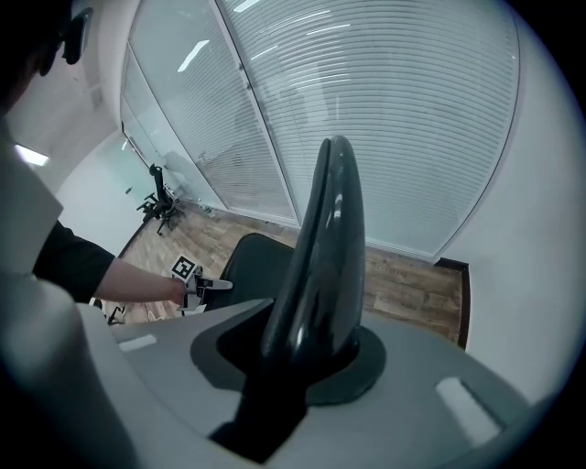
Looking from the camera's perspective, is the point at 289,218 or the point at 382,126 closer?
the point at 382,126

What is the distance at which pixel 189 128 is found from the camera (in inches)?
34.86

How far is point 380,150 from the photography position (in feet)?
1.596

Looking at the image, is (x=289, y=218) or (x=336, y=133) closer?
(x=336, y=133)

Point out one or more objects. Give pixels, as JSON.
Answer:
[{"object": "glossy black backrest", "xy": [325, 246]}]

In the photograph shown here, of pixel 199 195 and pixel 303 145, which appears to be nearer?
pixel 303 145

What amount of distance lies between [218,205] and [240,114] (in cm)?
140.1

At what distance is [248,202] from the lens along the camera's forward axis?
4.583 feet

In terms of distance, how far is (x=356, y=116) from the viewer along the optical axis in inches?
17.00

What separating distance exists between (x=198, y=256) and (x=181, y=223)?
3.788 ft

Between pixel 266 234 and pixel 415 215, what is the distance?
46.34 inches

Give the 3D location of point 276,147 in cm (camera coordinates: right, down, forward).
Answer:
(-8.6, -48.7, 72.2)

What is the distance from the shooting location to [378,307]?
68.9 cm

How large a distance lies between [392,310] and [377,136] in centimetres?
91.9

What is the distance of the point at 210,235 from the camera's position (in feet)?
5.258

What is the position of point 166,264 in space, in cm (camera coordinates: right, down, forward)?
(-182.8, 47.8, 157.3)

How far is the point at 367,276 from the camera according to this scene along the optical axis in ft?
2.692

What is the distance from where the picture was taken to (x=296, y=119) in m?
0.553
